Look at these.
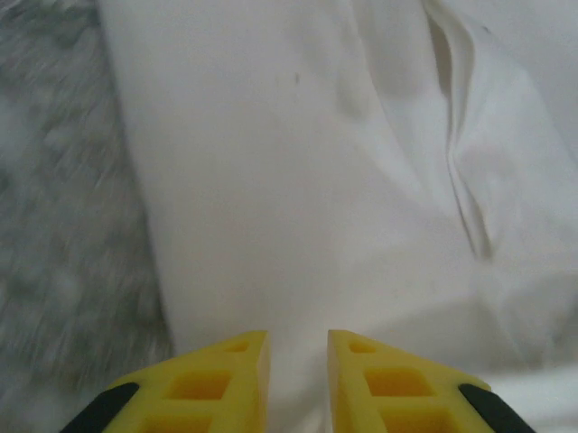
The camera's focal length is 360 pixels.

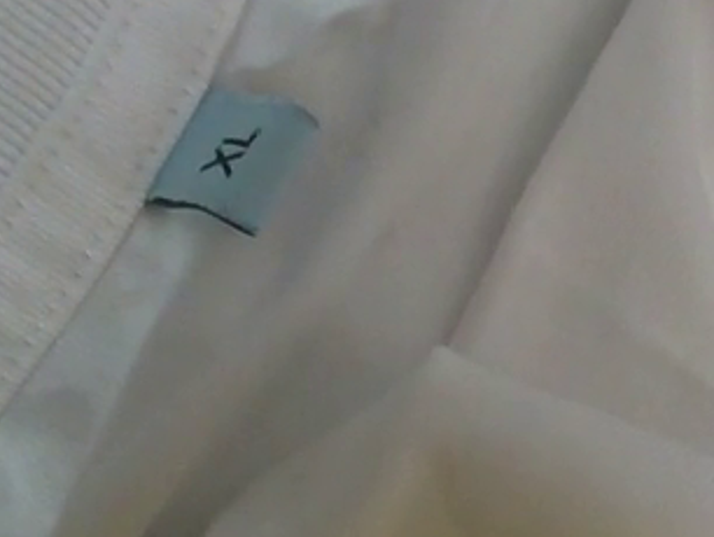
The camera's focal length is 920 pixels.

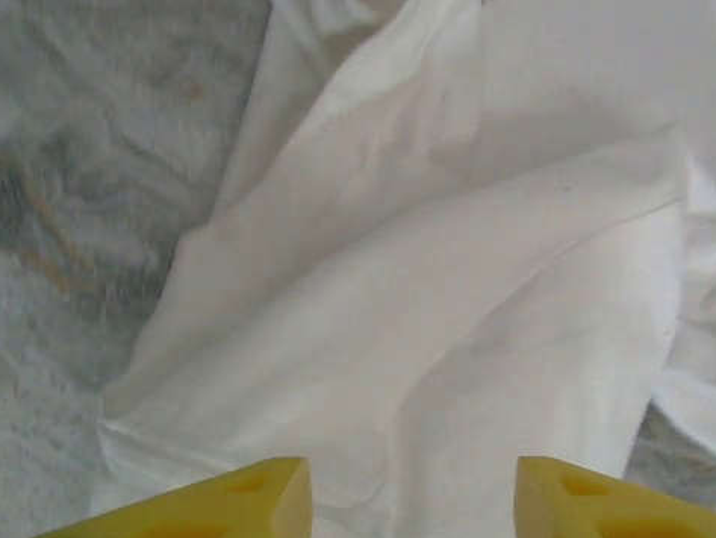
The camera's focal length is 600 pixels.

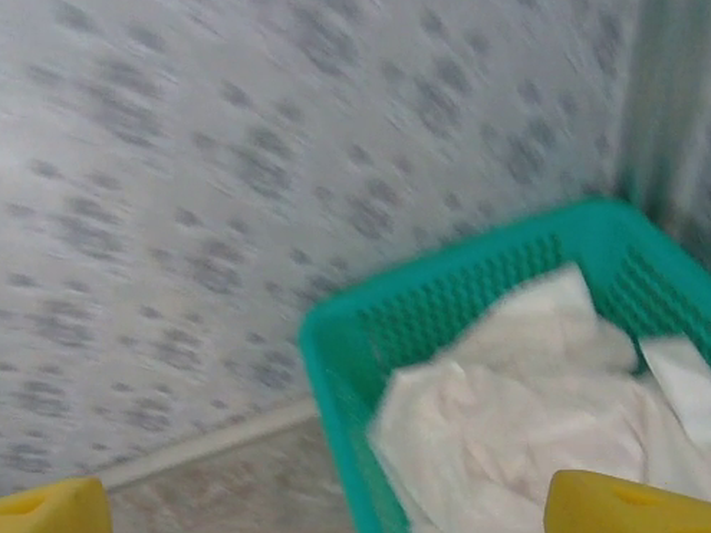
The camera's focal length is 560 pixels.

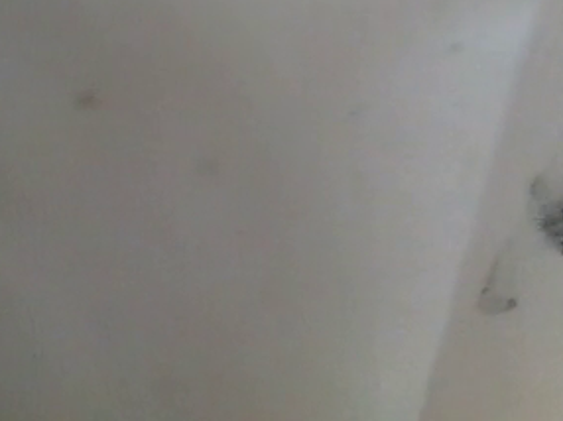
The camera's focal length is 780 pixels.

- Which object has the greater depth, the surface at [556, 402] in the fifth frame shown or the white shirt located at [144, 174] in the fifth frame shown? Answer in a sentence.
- For the surface at [556, 402] in the fifth frame shown versus the white shirt located at [144, 174] in the fifth frame shown, the deeper object is the surface at [556, 402] in the fifth frame shown.
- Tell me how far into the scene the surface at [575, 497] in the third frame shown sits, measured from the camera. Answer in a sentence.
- Relative to the camera, the surface at [575, 497] in the third frame shown sits at a depth of 7.3 centimetres.
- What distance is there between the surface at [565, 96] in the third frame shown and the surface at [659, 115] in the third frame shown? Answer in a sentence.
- The distance separating the surface at [565, 96] in the third frame shown and the surface at [659, 115] in the third frame shown is roughly 5.4 centimetres.
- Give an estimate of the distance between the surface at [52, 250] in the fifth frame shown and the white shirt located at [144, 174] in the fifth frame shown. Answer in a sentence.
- A straight line from the surface at [52, 250] in the fifth frame shown to the white shirt located at [144, 174] in the fifth frame shown would be 1.5 centimetres long.
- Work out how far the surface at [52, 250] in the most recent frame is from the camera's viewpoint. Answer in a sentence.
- From the lens, the surface at [52, 250] in the most recent frame is about 8.7 centimetres away.
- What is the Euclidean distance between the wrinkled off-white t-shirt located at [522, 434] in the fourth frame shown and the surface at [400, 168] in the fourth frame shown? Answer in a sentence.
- A string stretched from the wrinkled off-white t-shirt located at [522, 434] in the fourth frame shown to the surface at [400, 168] in the fourth frame shown would measure 19.1 centimetres.
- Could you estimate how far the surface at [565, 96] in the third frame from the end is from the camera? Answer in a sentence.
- The surface at [565, 96] in the third frame from the end is at a depth of 27.4 centimetres.
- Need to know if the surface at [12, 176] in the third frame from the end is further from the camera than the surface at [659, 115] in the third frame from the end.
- no
